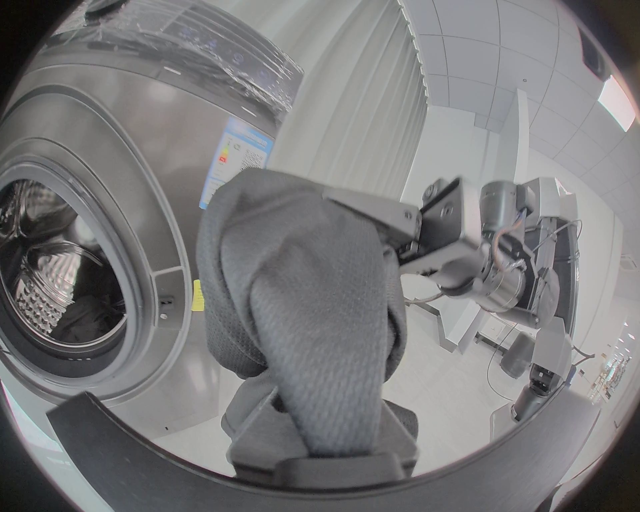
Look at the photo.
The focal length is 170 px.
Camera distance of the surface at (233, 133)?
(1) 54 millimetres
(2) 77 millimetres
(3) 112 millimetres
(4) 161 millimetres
4

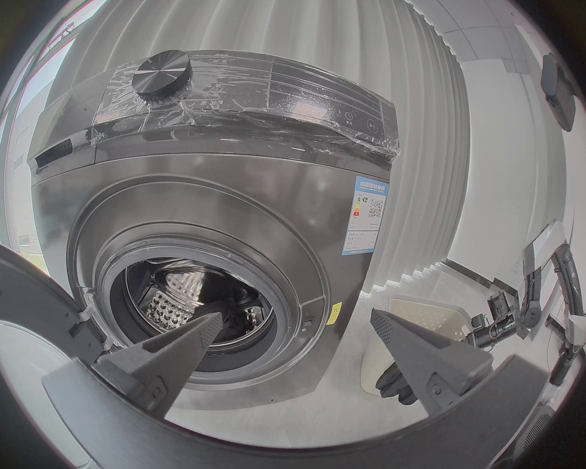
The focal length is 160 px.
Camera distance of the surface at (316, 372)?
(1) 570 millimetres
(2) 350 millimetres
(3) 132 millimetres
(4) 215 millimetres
2

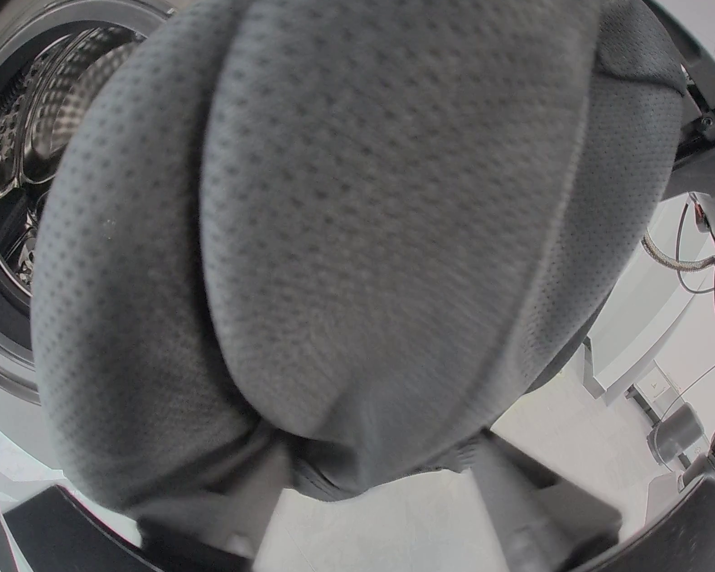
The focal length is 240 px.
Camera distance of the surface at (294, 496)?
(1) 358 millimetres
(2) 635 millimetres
1

